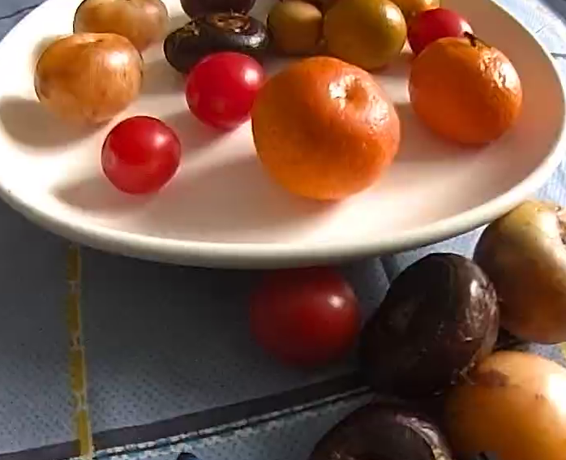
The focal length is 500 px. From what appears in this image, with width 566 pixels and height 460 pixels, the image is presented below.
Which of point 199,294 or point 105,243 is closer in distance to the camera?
point 105,243

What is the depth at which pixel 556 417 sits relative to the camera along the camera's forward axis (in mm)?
103

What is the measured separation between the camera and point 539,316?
12.5 centimetres

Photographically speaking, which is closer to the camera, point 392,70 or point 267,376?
point 267,376

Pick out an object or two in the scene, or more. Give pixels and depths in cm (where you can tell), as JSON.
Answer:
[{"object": "orange fruit", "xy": [516, 417], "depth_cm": 10.5}, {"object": "greenish-brown fruit", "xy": [539, 271], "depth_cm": 12.4}, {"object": "red tomato", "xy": [303, 313], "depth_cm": 13.0}, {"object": "white plate", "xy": [34, 186]}]

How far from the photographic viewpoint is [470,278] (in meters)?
0.121

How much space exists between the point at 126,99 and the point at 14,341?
10.0 cm

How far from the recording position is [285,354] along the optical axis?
132 millimetres

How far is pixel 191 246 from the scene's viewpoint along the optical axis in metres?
0.122

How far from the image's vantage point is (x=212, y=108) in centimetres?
18.0

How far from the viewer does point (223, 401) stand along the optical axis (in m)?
0.136

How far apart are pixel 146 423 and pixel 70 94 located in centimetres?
12.3

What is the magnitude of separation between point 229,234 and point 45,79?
10.0cm

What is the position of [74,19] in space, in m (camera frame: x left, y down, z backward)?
(0.101, -0.106, -0.213)

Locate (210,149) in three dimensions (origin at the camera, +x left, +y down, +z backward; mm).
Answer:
(28, -31, -188)

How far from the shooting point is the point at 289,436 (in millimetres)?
129

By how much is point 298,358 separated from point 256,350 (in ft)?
0.061
